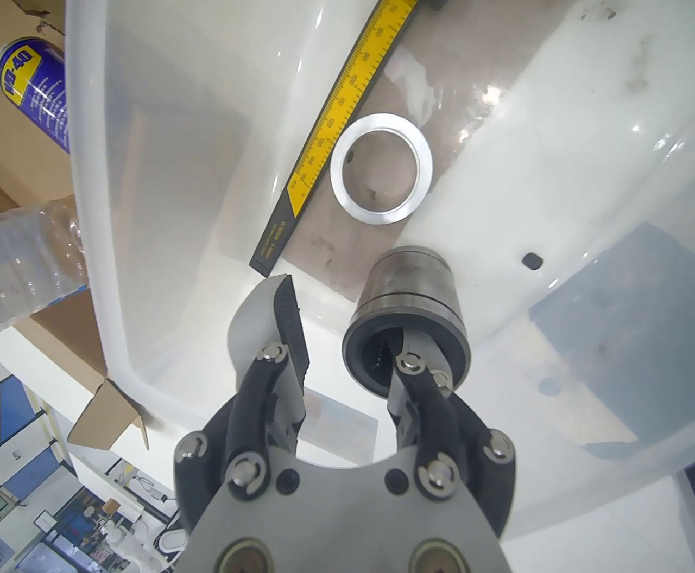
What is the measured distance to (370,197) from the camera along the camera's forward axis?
142 mm

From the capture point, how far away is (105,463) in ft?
10.336

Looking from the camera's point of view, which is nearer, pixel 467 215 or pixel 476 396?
pixel 467 215

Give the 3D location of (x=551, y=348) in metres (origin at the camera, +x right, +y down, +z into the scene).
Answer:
(0.130, 0.031, 0.157)

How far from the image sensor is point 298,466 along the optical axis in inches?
2.46

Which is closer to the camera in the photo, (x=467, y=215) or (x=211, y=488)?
(x=211, y=488)

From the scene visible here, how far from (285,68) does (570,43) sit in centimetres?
12.6

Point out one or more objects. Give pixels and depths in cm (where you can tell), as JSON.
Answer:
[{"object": "clear bin", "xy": [163, 216]}, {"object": "upright steel bearing", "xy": [404, 303], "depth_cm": 10.7}]

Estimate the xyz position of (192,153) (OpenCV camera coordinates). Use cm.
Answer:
(-8.0, -7.8, 13.4)

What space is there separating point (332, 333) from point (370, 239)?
0.259 ft

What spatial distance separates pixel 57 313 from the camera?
0.203 m

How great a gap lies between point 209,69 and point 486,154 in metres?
0.152

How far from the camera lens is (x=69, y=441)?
192 mm

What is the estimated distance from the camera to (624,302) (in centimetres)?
13.3

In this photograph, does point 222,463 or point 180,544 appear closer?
point 222,463

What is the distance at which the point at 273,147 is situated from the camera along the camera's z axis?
144mm

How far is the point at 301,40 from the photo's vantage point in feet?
0.384

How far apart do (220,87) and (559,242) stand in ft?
0.653
